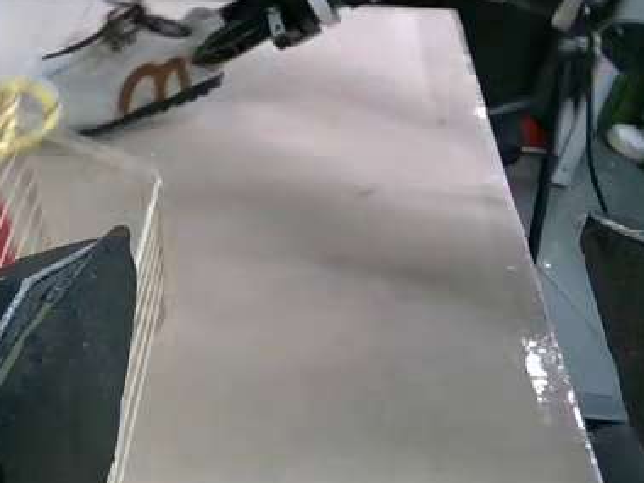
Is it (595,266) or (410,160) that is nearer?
(595,266)

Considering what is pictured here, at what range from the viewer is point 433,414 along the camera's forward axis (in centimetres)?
36.9

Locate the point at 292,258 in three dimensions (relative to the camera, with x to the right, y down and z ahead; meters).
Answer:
(-0.019, 0.011, 0.443)

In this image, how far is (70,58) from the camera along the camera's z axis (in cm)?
56.8

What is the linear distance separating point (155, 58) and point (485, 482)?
0.362m

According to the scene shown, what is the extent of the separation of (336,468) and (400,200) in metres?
0.216

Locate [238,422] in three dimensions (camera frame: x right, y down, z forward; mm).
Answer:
(-44, 95, 355)

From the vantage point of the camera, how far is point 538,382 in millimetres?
390

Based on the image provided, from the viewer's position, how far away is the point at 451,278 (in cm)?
44.2

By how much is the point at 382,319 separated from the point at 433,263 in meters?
0.063

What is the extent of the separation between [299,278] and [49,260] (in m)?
0.353

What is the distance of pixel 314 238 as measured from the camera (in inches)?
18.06

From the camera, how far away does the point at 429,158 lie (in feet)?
1.744

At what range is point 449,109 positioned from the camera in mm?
581

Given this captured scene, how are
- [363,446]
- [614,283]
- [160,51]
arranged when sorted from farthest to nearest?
1. [160,51]
2. [363,446]
3. [614,283]

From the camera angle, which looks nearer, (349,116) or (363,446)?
(363,446)

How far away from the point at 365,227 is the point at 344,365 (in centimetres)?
11.7

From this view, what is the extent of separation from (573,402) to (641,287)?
0.322 m

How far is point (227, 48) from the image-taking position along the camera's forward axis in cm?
45.5

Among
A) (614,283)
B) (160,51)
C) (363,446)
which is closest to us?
(614,283)

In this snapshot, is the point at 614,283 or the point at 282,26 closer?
the point at 614,283

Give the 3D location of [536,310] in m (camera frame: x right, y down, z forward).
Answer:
(0.135, 0.043, 0.429)

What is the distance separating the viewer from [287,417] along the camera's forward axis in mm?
360
